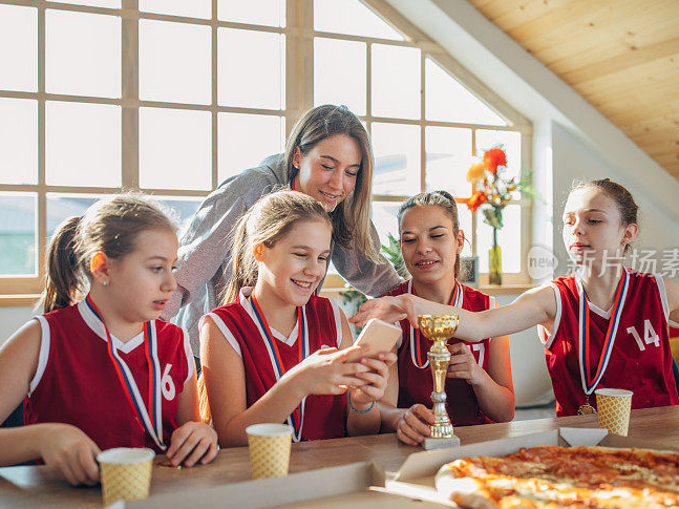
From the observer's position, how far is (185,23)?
4046mm

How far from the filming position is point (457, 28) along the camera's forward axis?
442 cm

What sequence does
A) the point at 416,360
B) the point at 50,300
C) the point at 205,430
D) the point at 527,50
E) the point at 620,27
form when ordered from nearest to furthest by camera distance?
the point at 205,430 → the point at 50,300 → the point at 416,360 → the point at 620,27 → the point at 527,50

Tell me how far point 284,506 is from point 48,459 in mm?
409

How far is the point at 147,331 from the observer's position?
1.53 m

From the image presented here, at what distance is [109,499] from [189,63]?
347 centimetres

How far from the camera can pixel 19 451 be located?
1151 mm

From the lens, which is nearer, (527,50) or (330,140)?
(330,140)

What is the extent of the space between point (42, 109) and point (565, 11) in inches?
122

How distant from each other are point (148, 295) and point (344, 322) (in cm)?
58

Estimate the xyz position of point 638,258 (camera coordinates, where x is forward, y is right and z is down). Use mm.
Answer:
(4838, 2187, 31)

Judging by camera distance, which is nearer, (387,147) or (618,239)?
(618,239)

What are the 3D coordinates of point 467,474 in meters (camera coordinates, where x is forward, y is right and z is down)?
(1.15, 0.22, 0.39)

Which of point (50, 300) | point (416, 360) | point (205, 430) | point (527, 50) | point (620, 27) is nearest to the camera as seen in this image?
point (205, 430)

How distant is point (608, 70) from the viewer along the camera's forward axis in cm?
420

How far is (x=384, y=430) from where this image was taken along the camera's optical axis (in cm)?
171

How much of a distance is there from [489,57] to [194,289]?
310 centimetres

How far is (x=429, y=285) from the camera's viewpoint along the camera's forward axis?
2092mm

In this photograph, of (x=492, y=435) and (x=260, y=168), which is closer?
(x=492, y=435)

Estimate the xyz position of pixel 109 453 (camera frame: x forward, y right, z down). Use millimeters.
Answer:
(1028, -358, 311)

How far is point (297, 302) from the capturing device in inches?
66.7

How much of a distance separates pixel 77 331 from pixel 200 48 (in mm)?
3055

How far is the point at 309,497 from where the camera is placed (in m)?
1.11
